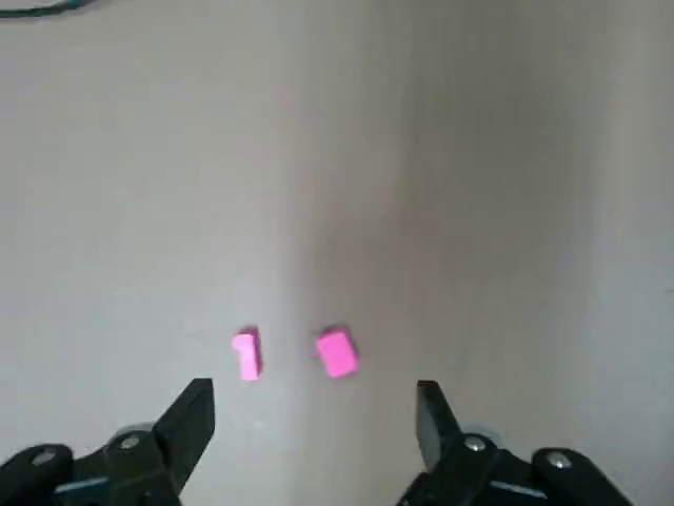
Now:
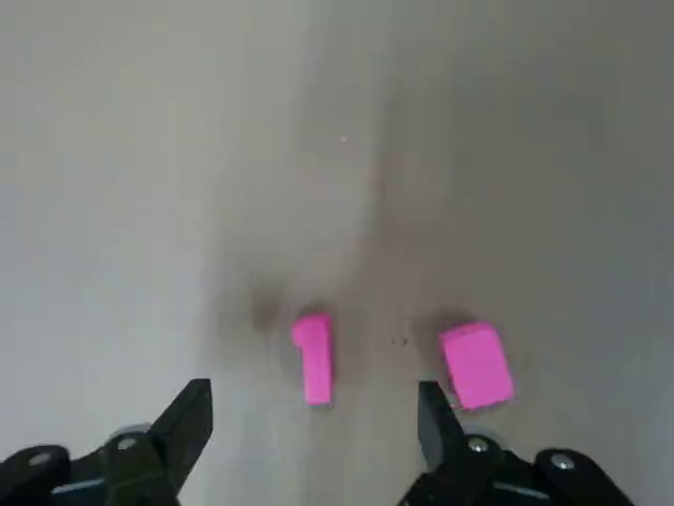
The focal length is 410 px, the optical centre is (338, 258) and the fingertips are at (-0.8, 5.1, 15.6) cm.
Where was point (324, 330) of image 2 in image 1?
[252, 339]
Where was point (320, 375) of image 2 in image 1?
[251, 365]
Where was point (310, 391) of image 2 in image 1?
[244, 374]
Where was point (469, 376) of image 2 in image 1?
[331, 359]
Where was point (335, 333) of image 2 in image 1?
[259, 340]
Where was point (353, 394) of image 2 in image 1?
[271, 375]
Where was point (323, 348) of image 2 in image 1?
[252, 349]
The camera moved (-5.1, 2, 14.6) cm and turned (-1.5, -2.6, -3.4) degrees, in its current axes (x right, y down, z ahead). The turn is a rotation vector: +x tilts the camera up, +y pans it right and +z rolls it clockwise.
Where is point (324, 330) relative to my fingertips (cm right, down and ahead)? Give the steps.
Match in image 1: (252, 339)
Lens distortion: small
Corrected for the turn = (252, 339) rotated by (1.5, 2.6, 3.4) degrees = (267, 323)
Parallax in x = 267 - 324 = -57 px
Pixels from centre = 267 - 338 = -71 px
Depth = (focal length * move right - pixels from centre * move ahead) / parallax = (410 * (-5.1) - (-71) * 14.6) / (-57) = (-2091 - (-1036.6)) / (-57) = -1054.4 / (-57) = 18.5 cm
Right of the camera = (x - centre x) * depth / focal length = (324 - 338) * 18.5 / 410 = -0.6 cm
Down from the camera = (y - centre y) * depth / focal length = (330 - 258) * 18.5 / 410 = 3.2 cm
From the fingertips = (right, down, depth) - fingertips = (-0.6, 3.2, 18.5) - (-0.8, 5.1, 15.6) = (0.2, -1.9, 2.9) cm
Between the fingers? no
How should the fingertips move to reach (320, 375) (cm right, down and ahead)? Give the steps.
Match in image 1: (251, 365)
Lens distortion: small
Corrected for the turn = (251, 365) rotated by (1.5, 2.6, 3.4) degrees = (265, 348)
Parallax in x = 265 - 320 = -55 px
Pixels from centre = 265 - 338 = -73 px
Depth = (focal length * move right - pixels from centre * move ahead) / parallax = (410 * (-5.1) - (-73) * 14.6) / (-55) = (-2091 - (-1065.8)) / (-55) = -1025.2 / (-55) = 18.6 cm
Right of the camera = (x - centre x) * depth / focal length = (320 - 338) * 18.6 / 410 = -0.8 cm
Down from the camera = (y - centre y) * depth / focal length = (375 - 258) * 18.6 / 410 = 5.3 cm
From the fingertips = (right, down, depth) - fingertips = (-0.8, 5.3, 18.6) - (-0.8, 5.1, 15.6) = (0.0, 0.2, 3.0) cm
Between the fingers? no
